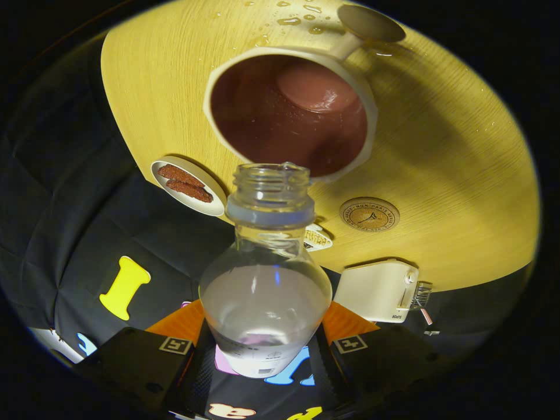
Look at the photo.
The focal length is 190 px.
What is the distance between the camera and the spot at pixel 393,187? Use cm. 20.7 cm, roughly.
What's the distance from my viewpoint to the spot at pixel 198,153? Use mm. Roughly 296 mm.
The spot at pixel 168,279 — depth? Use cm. It's about 53.6 cm away.
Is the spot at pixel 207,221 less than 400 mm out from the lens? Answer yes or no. No
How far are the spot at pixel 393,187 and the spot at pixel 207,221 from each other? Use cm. roughly 60.2 cm
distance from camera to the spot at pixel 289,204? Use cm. Close to 7.6 cm.
